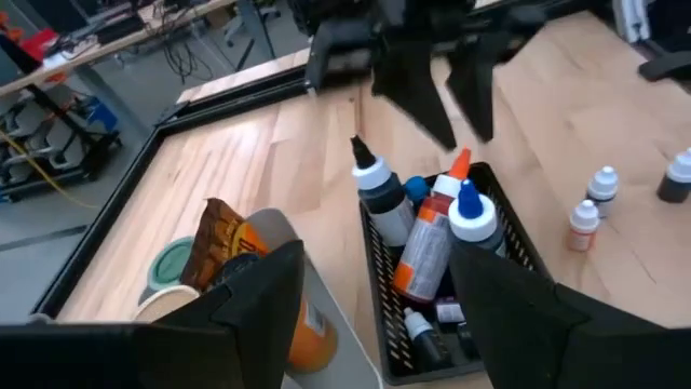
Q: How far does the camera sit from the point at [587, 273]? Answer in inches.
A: 10.1 inches
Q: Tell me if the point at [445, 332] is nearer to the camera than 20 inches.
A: yes
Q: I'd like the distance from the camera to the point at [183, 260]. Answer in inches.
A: 9.6 inches
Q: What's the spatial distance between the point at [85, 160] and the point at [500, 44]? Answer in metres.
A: 3.143 metres
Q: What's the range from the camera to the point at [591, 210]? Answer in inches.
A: 9.6 inches
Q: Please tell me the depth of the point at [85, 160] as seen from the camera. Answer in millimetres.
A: 2602 millimetres
